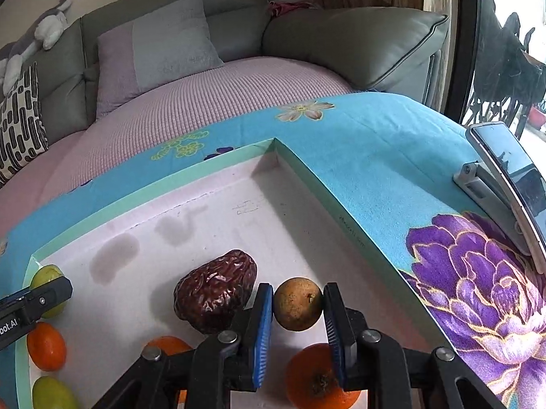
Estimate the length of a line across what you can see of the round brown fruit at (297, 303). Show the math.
Physical size ≈ 2.6 cm
Opposite edges: (297, 277), (297, 331)
Apparent size = 331 − 277 = 54 px
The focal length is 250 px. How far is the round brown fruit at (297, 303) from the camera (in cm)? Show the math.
Depth = focal length × physical size ÷ apparent size = 250 × 2.6 ÷ 54 = 12.0 cm
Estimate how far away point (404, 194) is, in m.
0.188
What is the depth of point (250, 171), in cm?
21.6
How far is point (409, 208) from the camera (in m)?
0.178
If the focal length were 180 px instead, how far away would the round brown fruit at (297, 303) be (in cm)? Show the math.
Depth = focal length × physical size ÷ apparent size = 180 × 2.6 ÷ 54 = 8.7 cm
